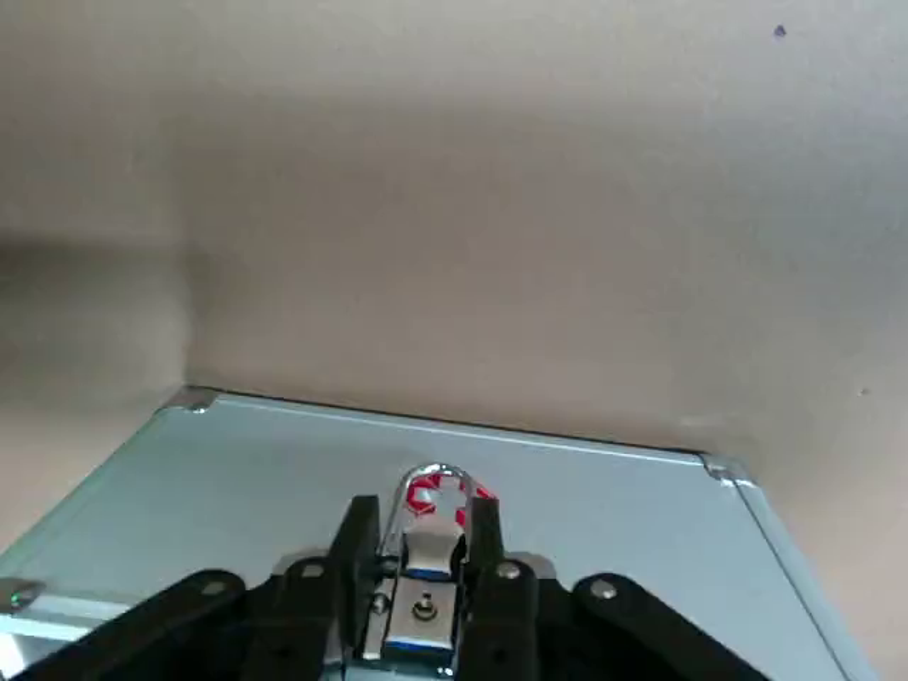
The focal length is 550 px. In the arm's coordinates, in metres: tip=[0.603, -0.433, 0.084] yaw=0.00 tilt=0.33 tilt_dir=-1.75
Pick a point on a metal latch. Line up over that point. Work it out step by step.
Metal latch: pixel (429, 588)
Going straight down, the gripper lands at: (427, 526)
Gap right in the image ≈ 0.003 m
Gap up in the image ≈ -0.002 m
Image right, in the arm's axes = (cos(yaw), sin(yaw)) = (cos(0.00), sin(0.00)) = (1.000, 0.000)
Image up, in the arm's axes = (-sin(yaw), cos(yaw)) = (0.000, 1.000)
Move = gap right × image right + gap up × image up = 0.003 × (1.000, 0.000) + (-0.002) × (0.000, 1.000) = (0.003, -0.002) m
Target = tip + move = (0.603, -0.433) + (0.003, -0.002) = (0.606, -0.435) m
Distance to move = √(0.003² + (-0.002)²) = 0.004 m
Lined up to begin with (within 0.02 m)? 0.004 < 0.02, so yes
